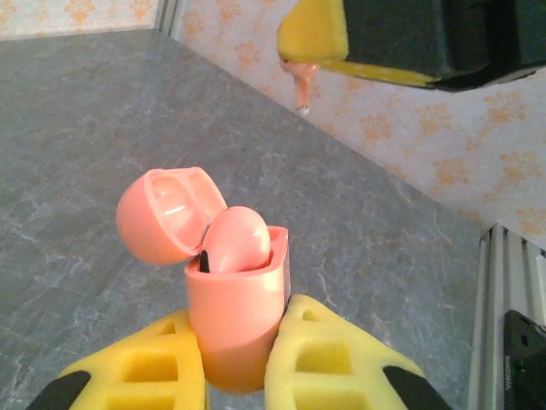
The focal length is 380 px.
Q: If the camera wanted to lean toward the lid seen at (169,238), which way would it lean, right or left?
A) right
B) left
A: B) left
Q: In a left-right mirrored copy of this photo, which side shows the lid, left or right?
A) left
B) right
A: B) right
